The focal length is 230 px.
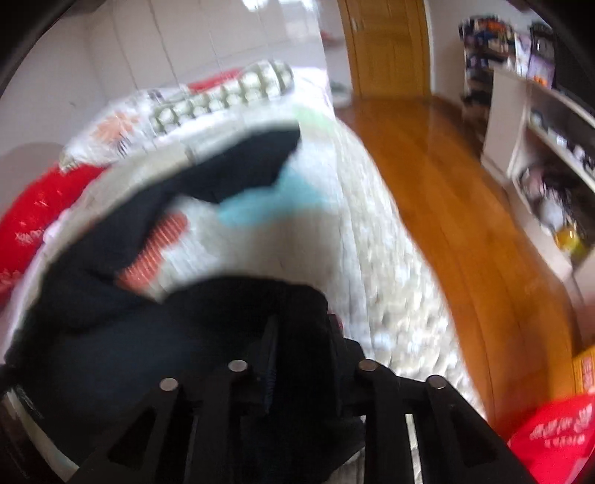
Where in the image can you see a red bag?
[550, 435]

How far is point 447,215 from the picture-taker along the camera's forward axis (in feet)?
2.62

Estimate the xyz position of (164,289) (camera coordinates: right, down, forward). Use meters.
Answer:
(-0.106, 0.020, 0.158)

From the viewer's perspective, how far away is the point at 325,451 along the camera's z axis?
0.280ft

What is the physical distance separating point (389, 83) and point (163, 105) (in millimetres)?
2529

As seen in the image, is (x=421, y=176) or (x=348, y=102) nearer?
(x=421, y=176)

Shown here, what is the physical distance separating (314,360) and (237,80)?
1.978ft

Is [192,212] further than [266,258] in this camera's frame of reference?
Yes

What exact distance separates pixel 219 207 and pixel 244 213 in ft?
0.10

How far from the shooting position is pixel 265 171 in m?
0.20

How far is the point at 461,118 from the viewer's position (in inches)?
55.65

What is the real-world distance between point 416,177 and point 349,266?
1.07 m

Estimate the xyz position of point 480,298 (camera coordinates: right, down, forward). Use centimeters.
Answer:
(59.2, 11.2, 57.1)

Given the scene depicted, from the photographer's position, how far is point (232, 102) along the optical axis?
45.2 cm

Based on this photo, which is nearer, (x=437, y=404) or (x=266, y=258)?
(x=437, y=404)

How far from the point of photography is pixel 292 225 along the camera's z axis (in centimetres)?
17.6

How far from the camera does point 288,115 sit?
33.7cm

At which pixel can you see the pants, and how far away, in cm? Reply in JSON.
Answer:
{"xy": [122, 353], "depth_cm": 11.9}

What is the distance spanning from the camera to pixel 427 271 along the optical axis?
19.2cm
